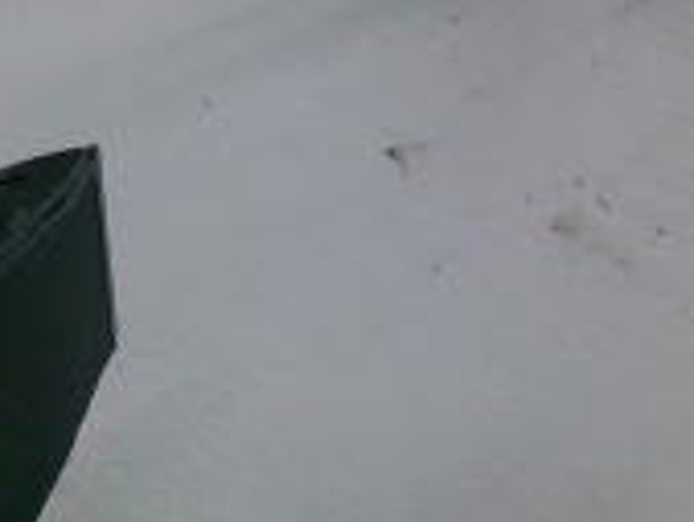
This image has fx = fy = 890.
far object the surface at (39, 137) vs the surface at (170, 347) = The surface at (39, 137).
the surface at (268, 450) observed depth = 18.7 cm.
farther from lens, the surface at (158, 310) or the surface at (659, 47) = The surface at (659, 47).
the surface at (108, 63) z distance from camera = 27.5 cm.
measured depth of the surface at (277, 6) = 30.3 cm.
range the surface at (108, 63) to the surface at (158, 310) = 10.2 cm.
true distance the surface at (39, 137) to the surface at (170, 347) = 8.5 cm.
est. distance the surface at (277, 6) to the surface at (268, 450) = 17.2 cm.
